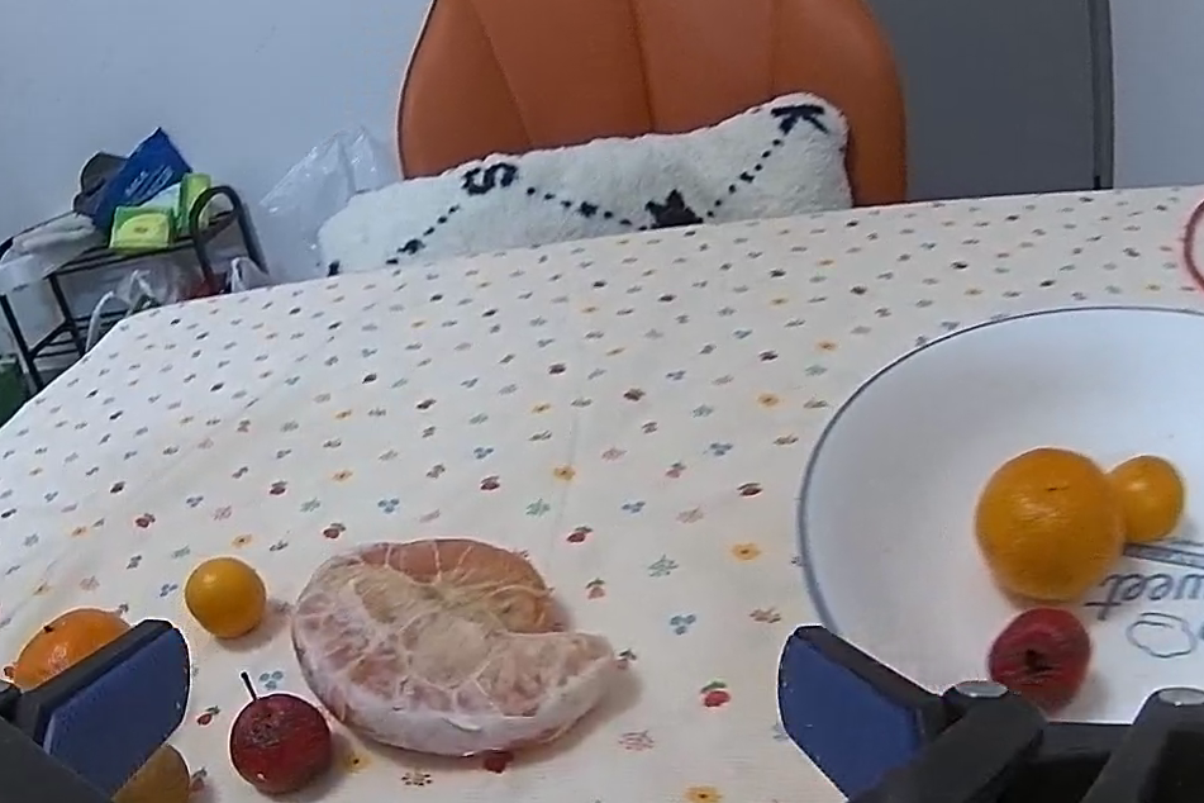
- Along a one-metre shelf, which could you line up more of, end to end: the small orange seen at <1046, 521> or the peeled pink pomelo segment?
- the small orange
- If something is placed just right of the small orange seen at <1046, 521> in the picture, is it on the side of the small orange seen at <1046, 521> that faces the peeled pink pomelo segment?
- no
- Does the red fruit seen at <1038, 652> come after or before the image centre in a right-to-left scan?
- before
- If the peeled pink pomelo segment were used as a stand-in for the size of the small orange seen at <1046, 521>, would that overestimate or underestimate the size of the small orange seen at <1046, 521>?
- overestimate
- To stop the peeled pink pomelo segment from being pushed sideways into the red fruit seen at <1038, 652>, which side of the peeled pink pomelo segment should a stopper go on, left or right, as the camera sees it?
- right
